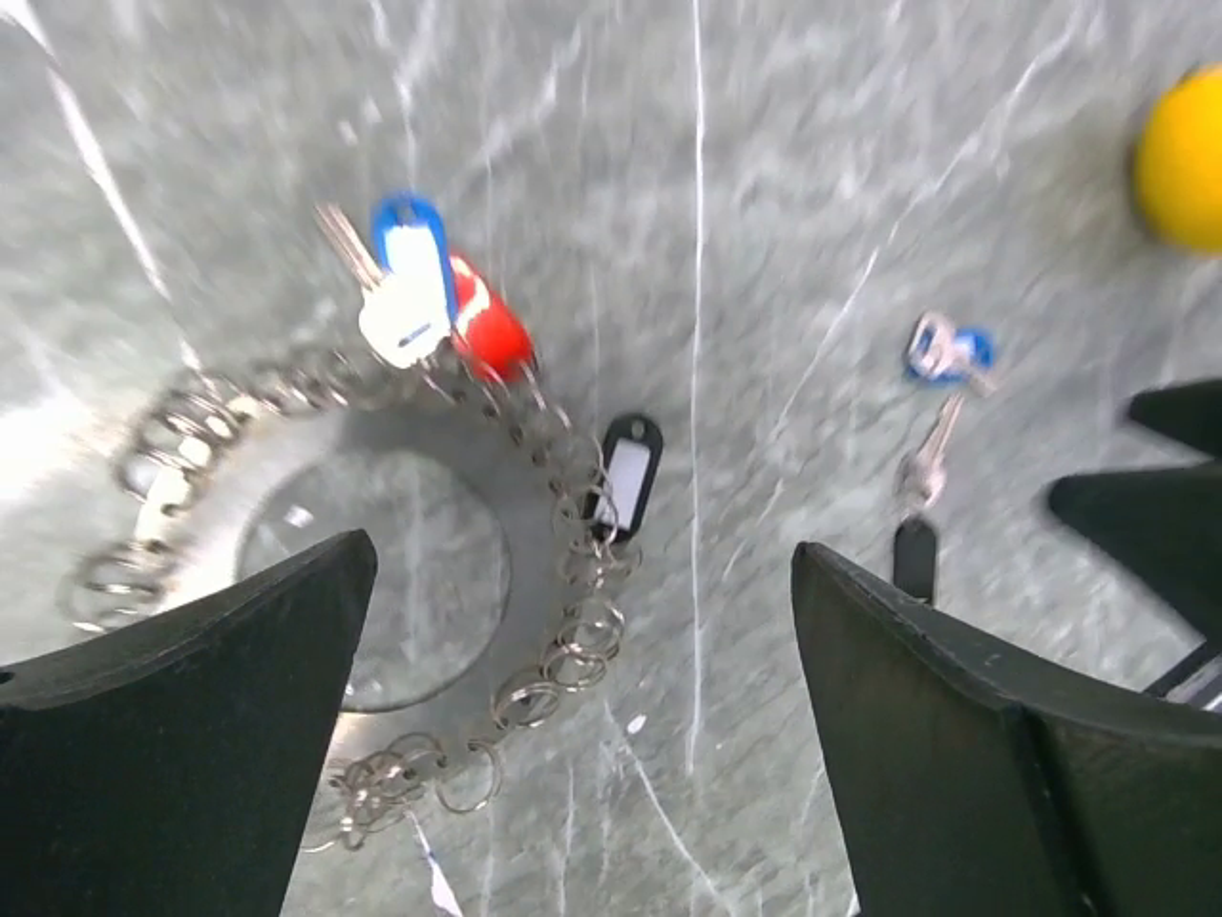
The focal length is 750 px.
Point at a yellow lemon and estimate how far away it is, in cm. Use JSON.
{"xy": [1177, 163], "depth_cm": 33.4}
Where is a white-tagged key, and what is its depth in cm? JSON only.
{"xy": [405, 316], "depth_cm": 24.2}
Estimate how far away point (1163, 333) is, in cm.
38.0
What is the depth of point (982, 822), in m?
0.073
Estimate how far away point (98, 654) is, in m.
0.085
